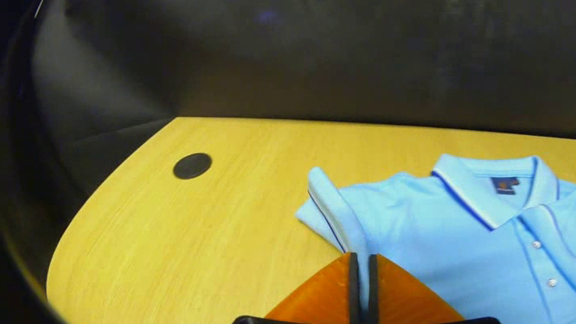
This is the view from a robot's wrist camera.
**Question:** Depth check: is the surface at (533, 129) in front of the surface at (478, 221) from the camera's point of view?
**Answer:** no

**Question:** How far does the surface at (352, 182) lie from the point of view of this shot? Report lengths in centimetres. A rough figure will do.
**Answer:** 25

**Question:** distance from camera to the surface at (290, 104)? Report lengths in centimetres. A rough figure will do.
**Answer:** 34

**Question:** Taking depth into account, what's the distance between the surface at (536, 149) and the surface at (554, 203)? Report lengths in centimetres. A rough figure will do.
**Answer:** 13

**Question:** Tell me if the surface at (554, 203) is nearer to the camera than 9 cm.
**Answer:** no

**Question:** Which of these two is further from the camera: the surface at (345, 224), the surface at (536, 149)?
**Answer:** surface at (536, 149)

